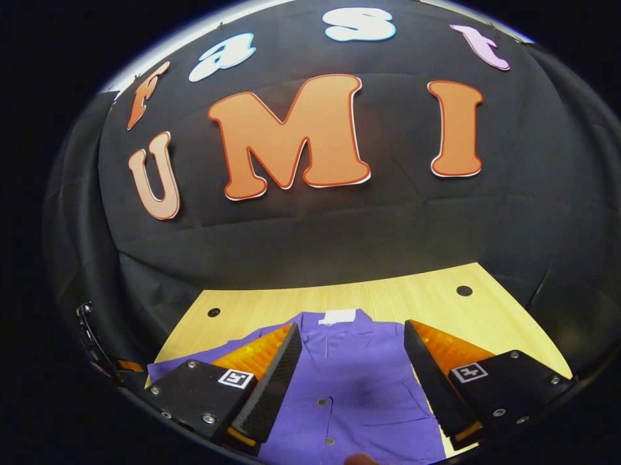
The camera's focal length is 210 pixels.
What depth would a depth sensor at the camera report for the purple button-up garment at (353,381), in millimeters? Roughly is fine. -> Around 310 mm.
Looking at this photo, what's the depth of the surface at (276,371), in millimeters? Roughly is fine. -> It's about 89 mm away.
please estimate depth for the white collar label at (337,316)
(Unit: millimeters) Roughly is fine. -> Approximately 522 mm.
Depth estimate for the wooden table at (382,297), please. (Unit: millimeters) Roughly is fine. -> Close to 572 mm.
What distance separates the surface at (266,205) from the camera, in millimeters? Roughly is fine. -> Roughly 509 mm.
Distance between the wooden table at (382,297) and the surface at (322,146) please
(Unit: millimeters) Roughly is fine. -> Approximately 501 mm.
